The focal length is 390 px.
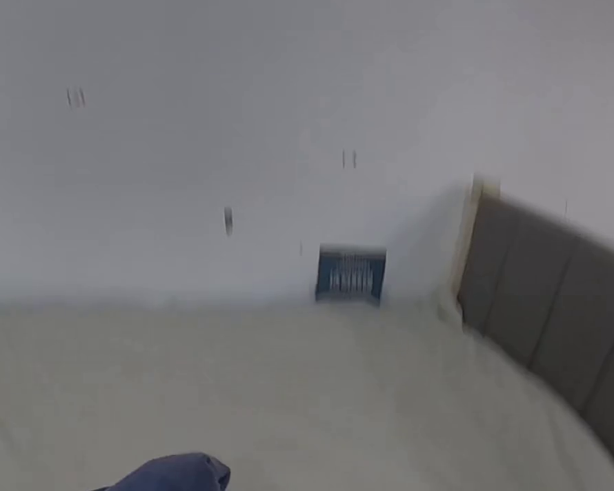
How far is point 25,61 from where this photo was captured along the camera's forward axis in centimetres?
67.5

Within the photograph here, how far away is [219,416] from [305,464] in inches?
5.73

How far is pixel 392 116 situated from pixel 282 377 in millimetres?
656

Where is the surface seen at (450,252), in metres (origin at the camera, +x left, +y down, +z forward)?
(-0.391, 0.005, 1.047)

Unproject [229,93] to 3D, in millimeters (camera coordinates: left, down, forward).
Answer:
(152, -338, 822)

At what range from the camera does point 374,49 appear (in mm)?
872

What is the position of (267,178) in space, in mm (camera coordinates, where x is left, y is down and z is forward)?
(85, -152, 890)

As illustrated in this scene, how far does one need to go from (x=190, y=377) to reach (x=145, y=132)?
1.770 feet

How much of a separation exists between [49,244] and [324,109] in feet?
2.332

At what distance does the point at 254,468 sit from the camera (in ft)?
1.354

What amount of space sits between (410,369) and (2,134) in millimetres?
997

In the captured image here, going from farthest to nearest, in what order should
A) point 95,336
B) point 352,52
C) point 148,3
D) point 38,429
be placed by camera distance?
point 352,52, point 148,3, point 95,336, point 38,429

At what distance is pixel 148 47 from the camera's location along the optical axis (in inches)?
29.54

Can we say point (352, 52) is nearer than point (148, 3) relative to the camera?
No

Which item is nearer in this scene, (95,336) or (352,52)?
(95,336)

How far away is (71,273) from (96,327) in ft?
0.669

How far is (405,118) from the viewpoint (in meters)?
0.931

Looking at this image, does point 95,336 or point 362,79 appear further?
point 362,79

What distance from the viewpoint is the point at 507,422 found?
54.4cm

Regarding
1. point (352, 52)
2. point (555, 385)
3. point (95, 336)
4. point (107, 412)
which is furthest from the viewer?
point (352, 52)

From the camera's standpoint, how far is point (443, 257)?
1051 millimetres

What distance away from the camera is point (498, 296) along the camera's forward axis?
78.1cm

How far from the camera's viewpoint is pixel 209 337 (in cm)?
71.9
